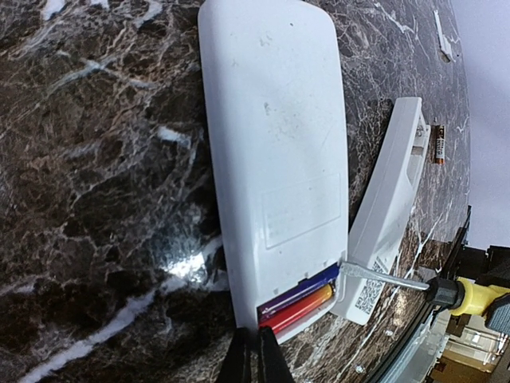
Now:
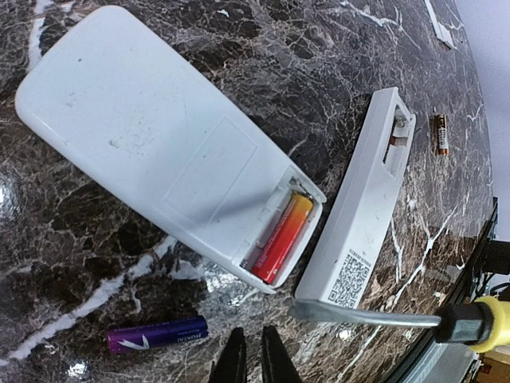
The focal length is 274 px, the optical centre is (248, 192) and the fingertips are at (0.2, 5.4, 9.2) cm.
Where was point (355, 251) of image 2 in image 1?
[380, 258]
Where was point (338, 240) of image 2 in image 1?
[367, 247]
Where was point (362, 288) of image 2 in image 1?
[379, 293]
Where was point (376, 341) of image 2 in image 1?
[370, 341]
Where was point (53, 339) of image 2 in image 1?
[63, 370]
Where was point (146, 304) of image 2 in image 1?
[177, 322]
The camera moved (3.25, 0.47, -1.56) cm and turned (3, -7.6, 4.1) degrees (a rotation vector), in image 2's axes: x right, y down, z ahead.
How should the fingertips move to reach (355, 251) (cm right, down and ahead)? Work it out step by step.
Same point in image 1: (380, 258)
Lens distortion: too large to triangulate
Estimated depth ≈ 13.3 cm
Right of the camera ≈ 5.6 cm
Down from the camera ≈ 3.1 cm
Offset = (right, down, depth) - fingertips = (5.6, 3.1, 13.3) - (0.2, 5.4, 9.2) = (5.4, -2.3, 4.1) cm
Would the fingertips close on that exact spot? no
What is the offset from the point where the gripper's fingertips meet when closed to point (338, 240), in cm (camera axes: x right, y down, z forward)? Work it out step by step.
Same point in image 1: (367, 247)
Lens distortion: too large to triangulate
Estimated depth ≈ 13.2 cm
Right of the camera ≈ 4.6 cm
Down from the camera ≈ 2.4 cm
Offset = (right, down, depth) - fingertips = (4.6, 2.4, 13.2) - (0.2, 5.4, 9.2) = (4.4, -3.0, 4.0) cm
Would the fingertips close on that exact spot? no
